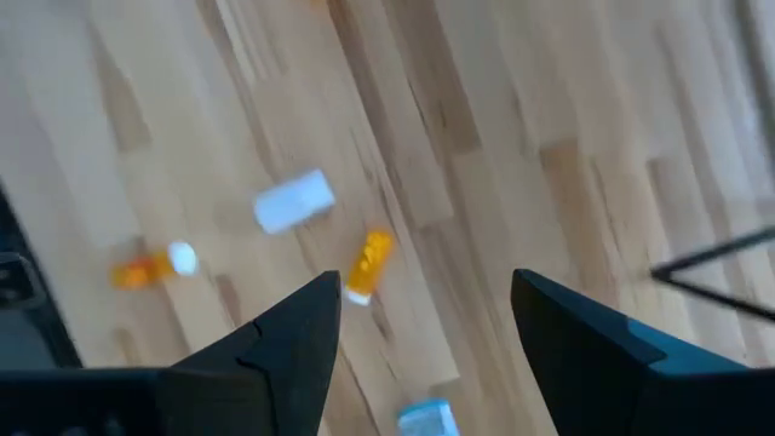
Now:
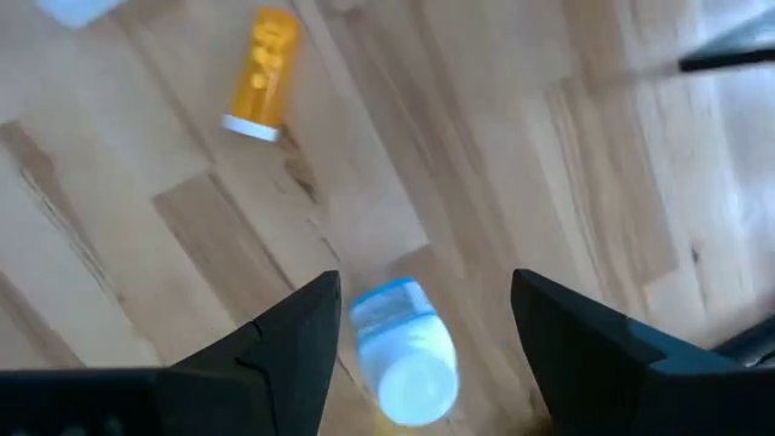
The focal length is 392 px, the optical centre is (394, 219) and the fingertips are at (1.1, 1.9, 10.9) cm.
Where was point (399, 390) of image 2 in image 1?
out of view
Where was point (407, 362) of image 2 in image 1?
out of view
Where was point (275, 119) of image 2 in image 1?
[370, 288]
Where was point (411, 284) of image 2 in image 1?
[443, 406]
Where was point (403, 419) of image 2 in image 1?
out of view
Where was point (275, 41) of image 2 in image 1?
[378, 244]
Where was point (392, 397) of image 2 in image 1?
out of view
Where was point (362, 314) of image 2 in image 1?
[407, 423]
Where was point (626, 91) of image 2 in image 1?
[611, 290]
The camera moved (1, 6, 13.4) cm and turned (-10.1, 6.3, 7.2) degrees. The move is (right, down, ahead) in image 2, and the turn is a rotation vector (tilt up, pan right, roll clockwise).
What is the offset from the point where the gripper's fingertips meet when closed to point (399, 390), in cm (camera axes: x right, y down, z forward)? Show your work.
Same point in image 1: out of view, so can't triangulate
Estimated depth ≈ 17.8 cm
Right of the camera = (x − centre x) × depth ÷ focal length = (399 − 394) × 17.8 ÷ 392 = 0.2 cm
Down from the camera = (y − centre y) × depth ÷ focal length = (390 − 219) × 17.8 ÷ 392 = 7.8 cm
Offset = (right, down, depth) − fingertips = (0.2, 7.8, 17.8) − (1.1, 1.9, 10.9) = (-0.9, 5.9, 6.9) cm
If I closed now, would that point be between the fingertips? no
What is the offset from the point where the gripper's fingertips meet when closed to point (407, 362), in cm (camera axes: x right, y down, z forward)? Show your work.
Same point in image 1: out of view, so can't triangulate
Estimated depth ≈ 17.7 cm
Right of the camera = (x − centre x) × depth ÷ focal length = (407 − 394) × 17.7 ÷ 392 = 0.6 cm
Down from the camera = (y − centre y) × depth ÷ focal length = (362 − 219) × 17.7 ÷ 392 = 6.5 cm
Offset = (right, down, depth) − fingertips = (0.6, 6.5, 17.7) − (1.1, 1.9, 10.9) = (-0.5, 4.6, 6.8) cm
If I closed now, would that point be between the fingertips? no
